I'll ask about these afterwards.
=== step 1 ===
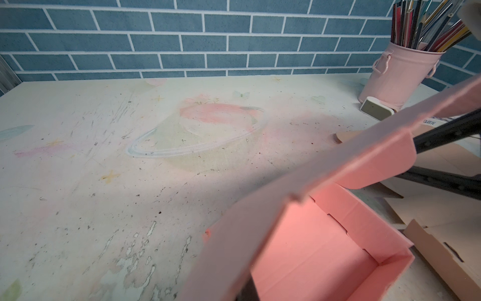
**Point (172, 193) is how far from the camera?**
Around 228 millimeters.

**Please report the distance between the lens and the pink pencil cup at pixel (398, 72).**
It's about 347 millimeters away.

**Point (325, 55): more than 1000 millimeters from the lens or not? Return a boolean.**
false

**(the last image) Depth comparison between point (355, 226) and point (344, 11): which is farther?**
Point (344, 11) is further away.

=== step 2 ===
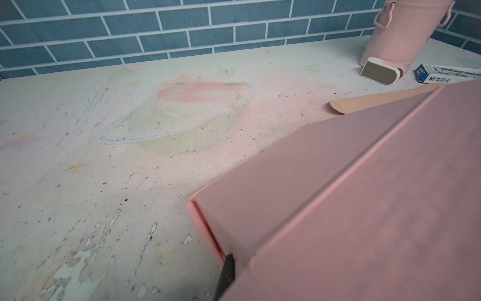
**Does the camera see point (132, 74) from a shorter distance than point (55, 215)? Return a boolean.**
false

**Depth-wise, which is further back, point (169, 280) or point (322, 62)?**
It's point (322, 62).

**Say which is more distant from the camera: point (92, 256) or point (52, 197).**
Point (52, 197).

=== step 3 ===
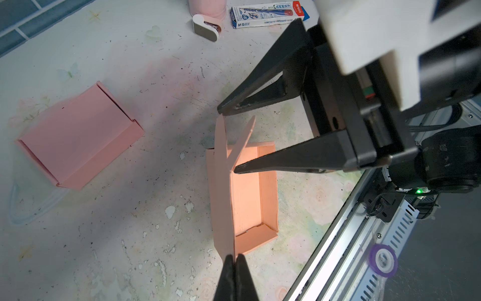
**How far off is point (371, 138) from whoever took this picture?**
Maybe 97 millimeters.

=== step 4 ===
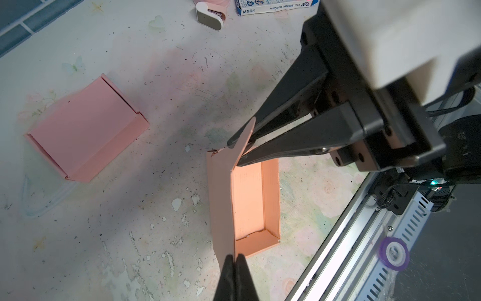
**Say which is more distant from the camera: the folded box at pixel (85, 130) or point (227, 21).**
Point (227, 21) is more distant.

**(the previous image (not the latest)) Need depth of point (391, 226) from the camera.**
Roughly 348 millimeters.

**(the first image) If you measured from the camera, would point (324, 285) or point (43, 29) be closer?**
Point (324, 285) is in front.

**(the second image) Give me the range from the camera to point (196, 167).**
Point (196, 167) sits about 215 millimeters away.

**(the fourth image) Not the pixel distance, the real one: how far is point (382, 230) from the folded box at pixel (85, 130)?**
Close to 573 millimeters.

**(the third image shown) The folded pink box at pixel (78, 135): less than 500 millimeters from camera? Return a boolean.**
true

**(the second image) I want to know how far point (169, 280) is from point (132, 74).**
It's about 433 millimeters.

